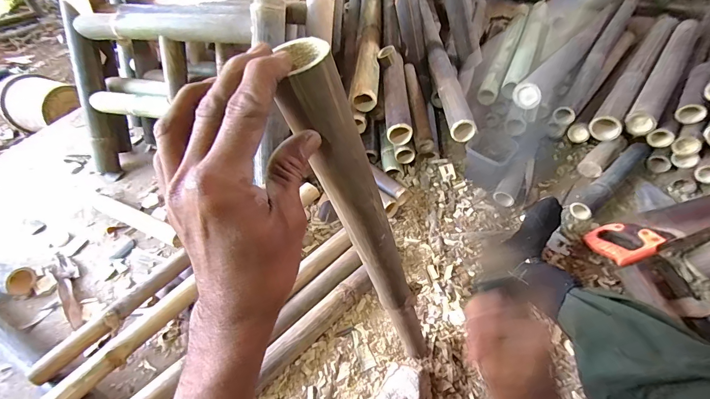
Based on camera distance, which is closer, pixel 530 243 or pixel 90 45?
pixel 530 243

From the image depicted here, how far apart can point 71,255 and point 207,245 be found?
40.38 inches

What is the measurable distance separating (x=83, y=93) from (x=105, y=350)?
800mm

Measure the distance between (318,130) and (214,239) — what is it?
10.1 centimetres

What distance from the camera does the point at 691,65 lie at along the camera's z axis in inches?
37.71

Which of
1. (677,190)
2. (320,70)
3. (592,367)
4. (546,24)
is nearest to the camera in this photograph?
(320,70)

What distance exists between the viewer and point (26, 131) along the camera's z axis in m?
1.653

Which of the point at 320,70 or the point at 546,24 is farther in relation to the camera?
the point at 546,24

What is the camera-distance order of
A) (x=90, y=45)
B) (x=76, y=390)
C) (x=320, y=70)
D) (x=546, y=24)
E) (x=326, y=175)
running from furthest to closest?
(x=546, y=24) > (x=90, y=45) > (x=76, y=390) > (x=326, y=175) > (x=320, y=70)

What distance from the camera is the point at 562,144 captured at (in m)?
1.033

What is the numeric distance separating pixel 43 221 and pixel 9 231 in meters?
0.082

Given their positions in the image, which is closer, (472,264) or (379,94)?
(472,264)

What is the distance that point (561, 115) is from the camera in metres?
0.935

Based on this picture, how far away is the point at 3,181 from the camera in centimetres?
124.3

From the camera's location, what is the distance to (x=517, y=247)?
0.756 metres

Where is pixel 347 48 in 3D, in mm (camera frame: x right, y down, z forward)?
(-30, -610, 1385)

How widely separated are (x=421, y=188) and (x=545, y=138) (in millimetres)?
413

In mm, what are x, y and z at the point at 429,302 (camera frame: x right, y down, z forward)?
(165, 229, 763)

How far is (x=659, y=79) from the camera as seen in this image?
882 millimetres

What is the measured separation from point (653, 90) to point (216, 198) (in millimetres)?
1105

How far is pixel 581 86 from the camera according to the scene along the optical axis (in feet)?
3.379

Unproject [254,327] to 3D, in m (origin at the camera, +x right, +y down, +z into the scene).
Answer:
(-0.061, 0.079, 0.210)

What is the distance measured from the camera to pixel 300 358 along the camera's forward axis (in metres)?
0.715
